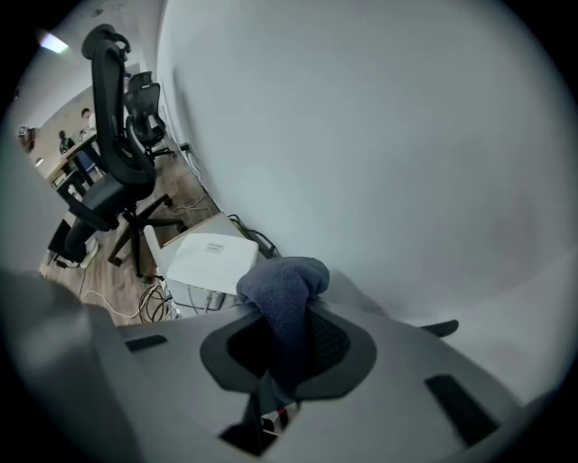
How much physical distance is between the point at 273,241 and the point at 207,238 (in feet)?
0.54

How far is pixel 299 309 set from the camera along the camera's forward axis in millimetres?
85

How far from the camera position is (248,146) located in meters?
0.21

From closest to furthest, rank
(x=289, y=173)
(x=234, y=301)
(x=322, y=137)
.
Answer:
1. (x=322, y=137)
2. (x=289, y=173)
3. (x=234, y=301)

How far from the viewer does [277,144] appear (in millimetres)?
160

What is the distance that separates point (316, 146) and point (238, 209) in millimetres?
387

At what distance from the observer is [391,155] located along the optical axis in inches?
3.17

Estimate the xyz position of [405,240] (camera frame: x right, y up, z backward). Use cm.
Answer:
(10.7, -0.8, -10.7)

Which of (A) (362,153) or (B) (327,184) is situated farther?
(B) (327,184)

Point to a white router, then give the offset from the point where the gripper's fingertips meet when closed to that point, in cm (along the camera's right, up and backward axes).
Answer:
[209,257], offset (-16.2, 0.1, -14.7)

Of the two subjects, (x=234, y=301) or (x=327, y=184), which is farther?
(x=234, y=301)

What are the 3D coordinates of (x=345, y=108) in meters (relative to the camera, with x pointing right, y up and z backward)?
(0.043, 0.098, -0.083)

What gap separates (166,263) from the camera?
0.26 m

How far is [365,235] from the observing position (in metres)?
0.14

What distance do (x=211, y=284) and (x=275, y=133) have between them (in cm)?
26.6

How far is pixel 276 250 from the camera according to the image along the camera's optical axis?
14.70 inches

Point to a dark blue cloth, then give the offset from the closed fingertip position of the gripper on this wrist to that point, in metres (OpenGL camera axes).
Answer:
[282, 284], offset (0.001, 0.016, 0.015)

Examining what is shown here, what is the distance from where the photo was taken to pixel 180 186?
1051 millimetres

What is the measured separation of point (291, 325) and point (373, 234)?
0.12 metres
